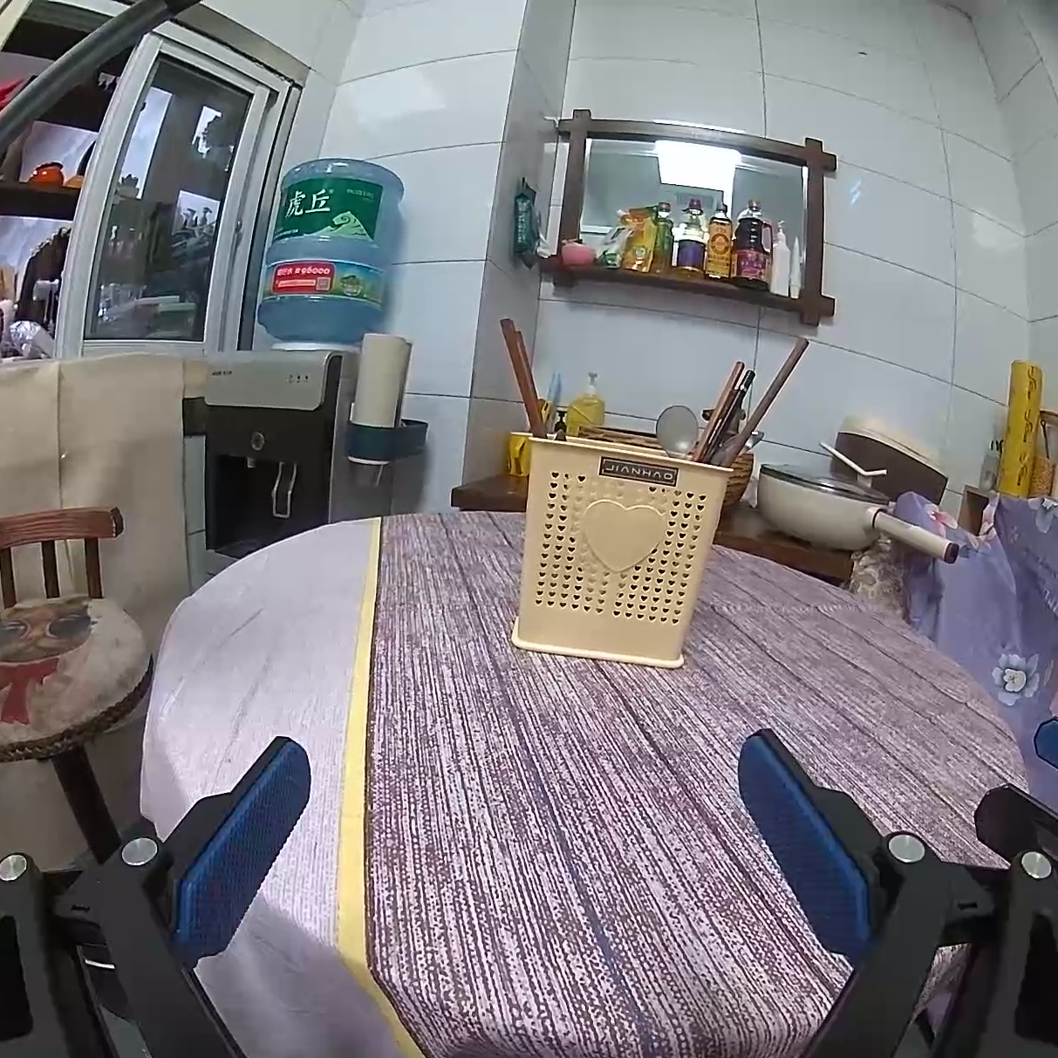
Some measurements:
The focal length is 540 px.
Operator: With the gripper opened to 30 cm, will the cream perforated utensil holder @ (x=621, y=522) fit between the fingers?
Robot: Yes
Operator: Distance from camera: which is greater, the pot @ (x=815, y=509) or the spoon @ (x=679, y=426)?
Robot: pot
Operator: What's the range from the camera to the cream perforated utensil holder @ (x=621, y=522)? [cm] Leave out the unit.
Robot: 36.0
